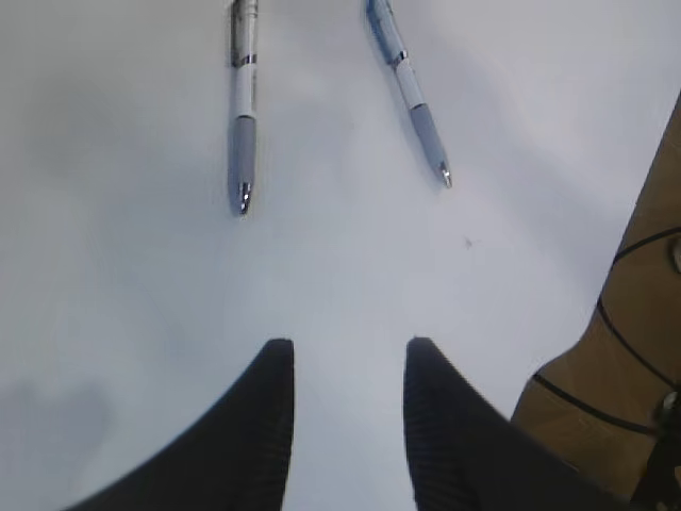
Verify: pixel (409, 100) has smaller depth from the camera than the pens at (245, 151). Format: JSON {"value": false}
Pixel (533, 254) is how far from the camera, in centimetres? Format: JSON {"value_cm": 34.3}
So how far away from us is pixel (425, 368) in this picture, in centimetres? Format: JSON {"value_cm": 10.1}
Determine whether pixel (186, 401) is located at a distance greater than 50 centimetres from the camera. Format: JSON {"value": false}
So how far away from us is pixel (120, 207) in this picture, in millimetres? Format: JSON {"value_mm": 271}
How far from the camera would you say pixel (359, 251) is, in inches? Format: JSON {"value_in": 12.0}
